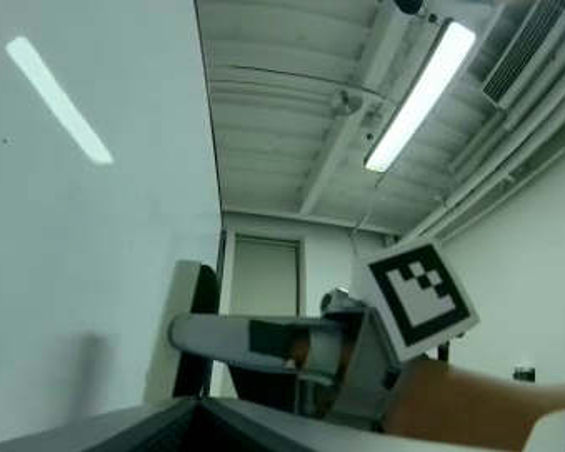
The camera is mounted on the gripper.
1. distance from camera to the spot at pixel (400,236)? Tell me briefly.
It's about 2.59 metres away.
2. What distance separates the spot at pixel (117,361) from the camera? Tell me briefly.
Depth: 0.16 metres.
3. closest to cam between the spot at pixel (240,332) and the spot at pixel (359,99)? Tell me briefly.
Should be the spot at pixel (240,332).
